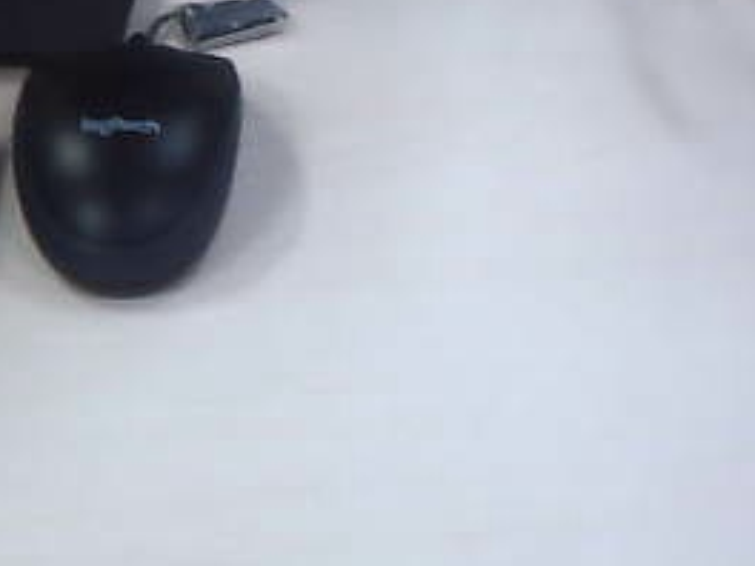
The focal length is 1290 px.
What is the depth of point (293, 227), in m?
0.352
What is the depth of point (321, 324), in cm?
31.9
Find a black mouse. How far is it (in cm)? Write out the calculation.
Position in the image: (130, 132)
Edge pixels: (16, 147), (230, 186)
Size in pixels = √((230 - 16)² + (186 - 147)²) = 218 px
True size ≈ 5.5 cm
Depth = focal length · true size / size in pixels = 1290 · 5.5 / 218 = 32.5 cm
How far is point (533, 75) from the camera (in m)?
0.421
